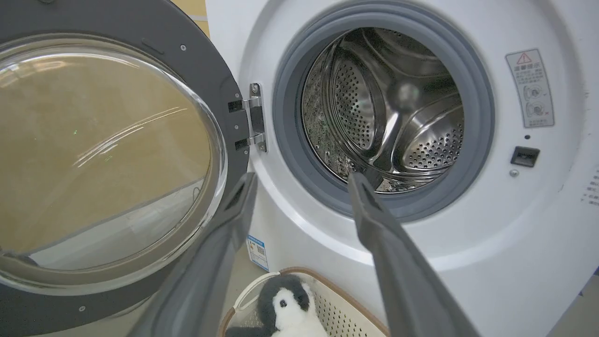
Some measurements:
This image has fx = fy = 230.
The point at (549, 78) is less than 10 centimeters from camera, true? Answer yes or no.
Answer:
No.
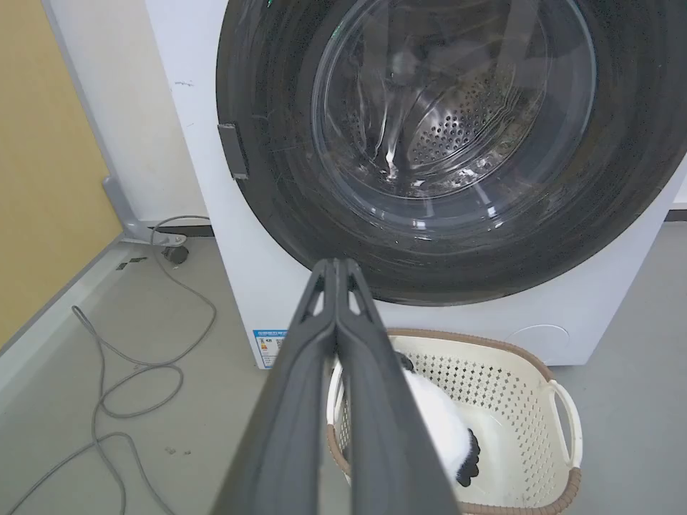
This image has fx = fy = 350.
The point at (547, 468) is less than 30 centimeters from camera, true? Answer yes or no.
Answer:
No.
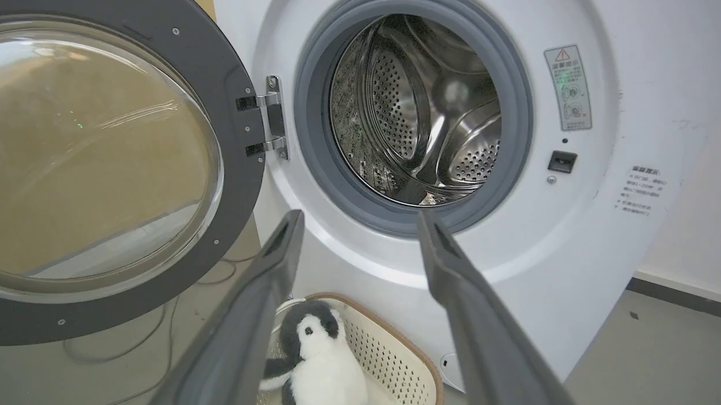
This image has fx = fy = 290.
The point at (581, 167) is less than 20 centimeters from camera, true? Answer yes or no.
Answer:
No.
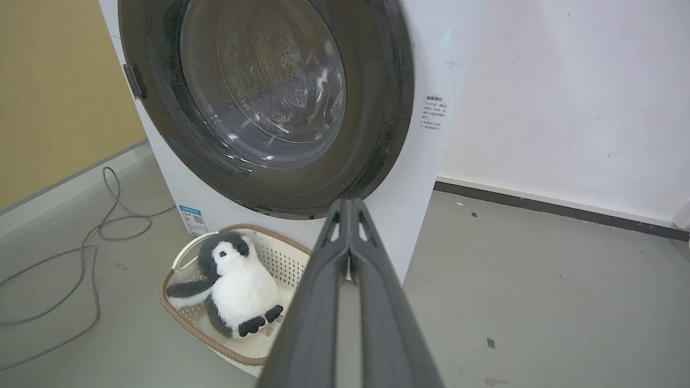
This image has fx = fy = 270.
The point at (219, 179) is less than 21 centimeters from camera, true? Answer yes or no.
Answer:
No.
